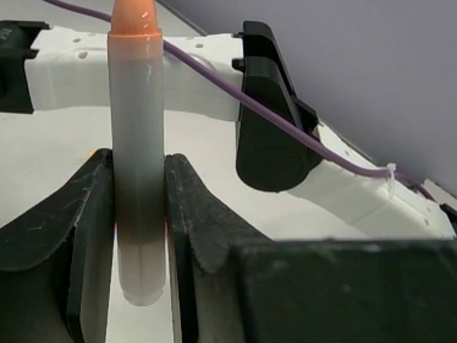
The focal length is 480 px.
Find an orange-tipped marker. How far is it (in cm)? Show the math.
Position in the image: (136, 34)
Endpoints: (111, 118), (163, 117)
Size in the image = √((163 - 111)² + (118 - 117)²) = 52 px
Real size ≈ 1.4 cm
Distance from the camera = focal length × real size / size in the image = 480 × 1.4 / 52 = 12.9 cm
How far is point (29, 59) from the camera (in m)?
0.39
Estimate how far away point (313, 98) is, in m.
0.89
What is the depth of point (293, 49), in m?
0.89
